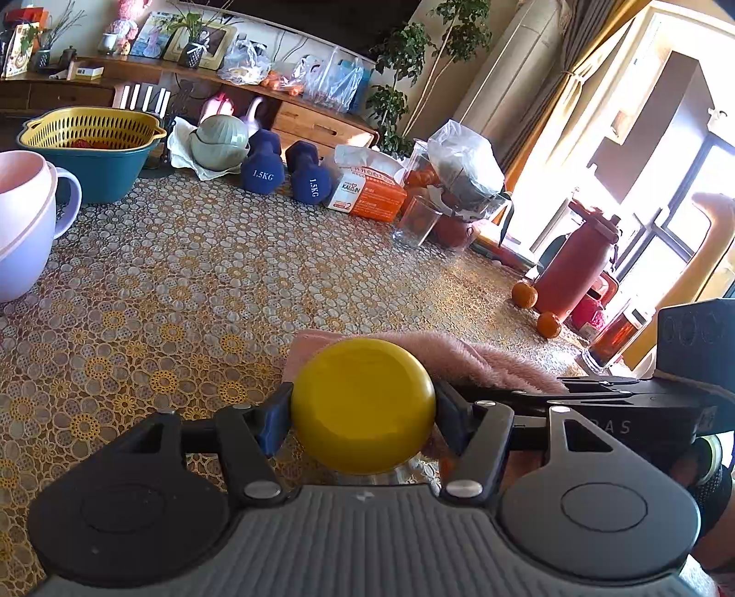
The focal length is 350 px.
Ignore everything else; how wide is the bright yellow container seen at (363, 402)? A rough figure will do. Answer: 2 inches
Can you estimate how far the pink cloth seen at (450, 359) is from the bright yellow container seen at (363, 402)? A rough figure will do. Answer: 3 inches
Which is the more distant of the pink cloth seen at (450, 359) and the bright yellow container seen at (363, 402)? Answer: The pink cloth
